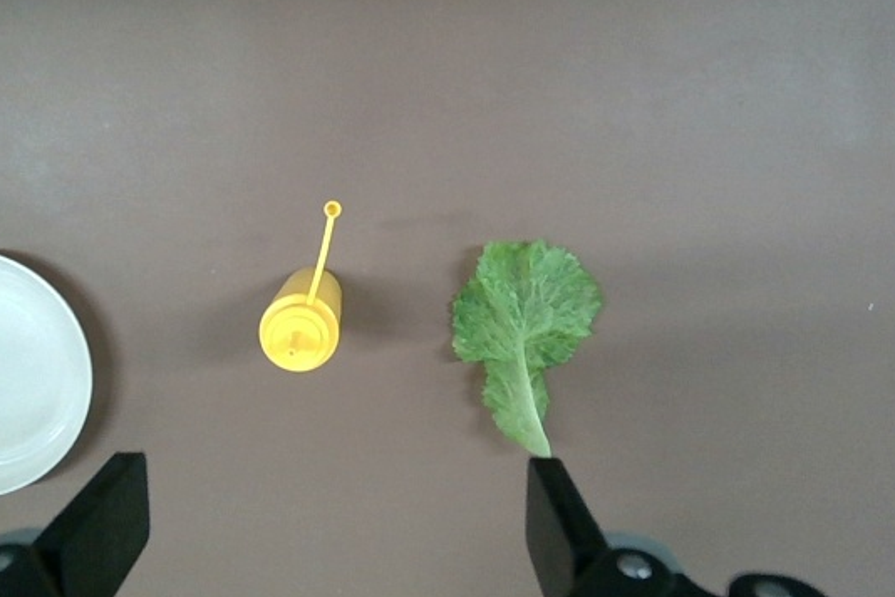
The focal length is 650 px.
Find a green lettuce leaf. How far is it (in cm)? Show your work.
Position in the image: (528, 304)
Endpoints: (491, 409), (547, 246)
Size in pixels = √((547 − 491)² + (409 − 246)²) = 172 px
Actual size ≈ 13.9 cm
Depth = focal length × actual size / size in pixels = 650 × 13.9 / 172 = 52.5 cm
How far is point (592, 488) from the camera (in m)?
0.552
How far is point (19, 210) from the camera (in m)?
0.514
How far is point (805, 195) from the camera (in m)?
0.538
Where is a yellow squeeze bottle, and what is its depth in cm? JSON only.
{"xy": [302, 317], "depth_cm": 37.9}
